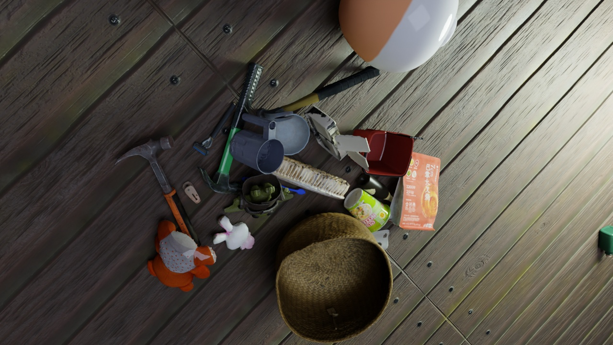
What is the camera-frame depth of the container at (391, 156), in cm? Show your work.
Edge pixels: (354, 129), (420, 139)
Real span parallel to the image plane: about 17.6 cm
Span in pixels = sqrt((420 - 354)^2 + (139 - 129)^2) = 67 px
Focal length: about 440 px
Distance = focal length * real span / span in pixels = 440 * 17.6 / 67 = 115.6 cm
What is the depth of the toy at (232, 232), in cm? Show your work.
Edge pixels: (214, 234), (252, 247)
Real span parallel to the image plane: about 10.3 cm
Span in pixels = sqrt((252 - 214)^2 + (247 - 234)^2) = 40 px
Distance = focal length * real span / span in pixels = 440 * 10.3 / 40 = 113.3 cm
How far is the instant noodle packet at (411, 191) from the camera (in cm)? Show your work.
Edge pixels: (422, 153), (409, 229)
Real span parallel to the image plane: about 22.9 cm
Span in pixels = sqrt((422 - 409)^2 + (229 - 153)^2) = 77 px
Distance = focal length * real span / span in pixels = 440 * 22.9 / 77 = 130.9 cm
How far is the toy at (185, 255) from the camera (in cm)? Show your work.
Edge pixels: (155, 239), (209, 275)
Real span parallel to the image plane: about 15.7 cm
Span in pixels = sqrt((209 - 155)^2 + (275 - 239)^2) = 65 px
Distance = focal length * real span / span in pixels = 440 * 15.7 / 65 = 106.3 cm
